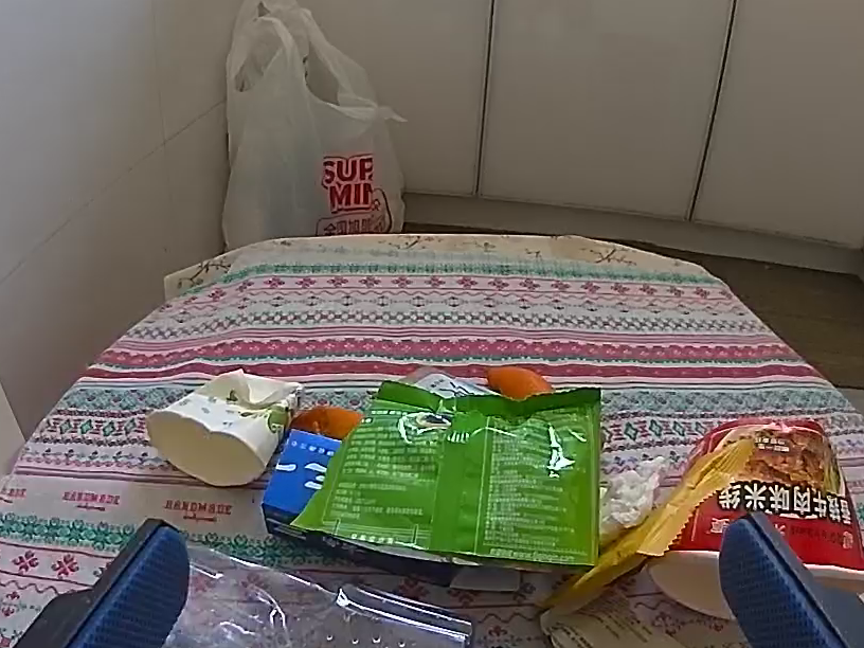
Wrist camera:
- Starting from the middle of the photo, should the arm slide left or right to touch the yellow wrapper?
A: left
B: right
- B: right
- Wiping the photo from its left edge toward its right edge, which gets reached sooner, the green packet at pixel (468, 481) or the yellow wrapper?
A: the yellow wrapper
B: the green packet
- B: the green packet
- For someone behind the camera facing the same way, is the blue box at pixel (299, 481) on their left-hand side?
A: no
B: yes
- B: yes
